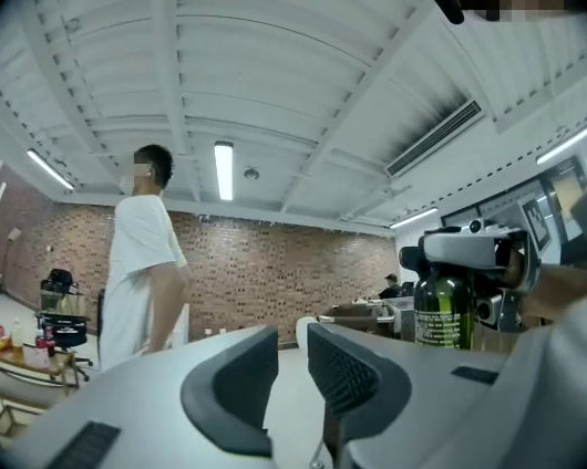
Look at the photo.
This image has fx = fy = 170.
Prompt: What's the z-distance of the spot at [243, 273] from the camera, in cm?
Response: It's roughly 388.3 cm from the lens.

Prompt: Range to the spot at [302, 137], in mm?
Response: 2512 mm from the camera.

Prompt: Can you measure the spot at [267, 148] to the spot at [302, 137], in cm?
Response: Around 65.1 cm.

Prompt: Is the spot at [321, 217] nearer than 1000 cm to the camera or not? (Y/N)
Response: Y

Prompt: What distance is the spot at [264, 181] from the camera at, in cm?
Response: Its depth is about 367.2 cm.

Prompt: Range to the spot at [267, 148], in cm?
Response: The depth is 274.1 cm.

